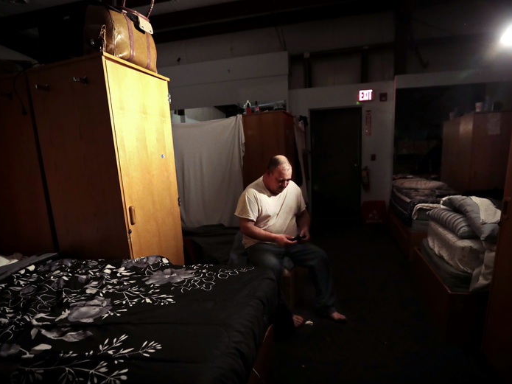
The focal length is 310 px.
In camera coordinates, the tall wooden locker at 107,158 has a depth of 2.08 metres.
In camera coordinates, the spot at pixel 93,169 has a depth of 2.13 metres.
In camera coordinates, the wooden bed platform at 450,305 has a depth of 2.24 metres.
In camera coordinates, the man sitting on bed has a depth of 2.71 metres.
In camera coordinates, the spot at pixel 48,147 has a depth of 2.21 metres.
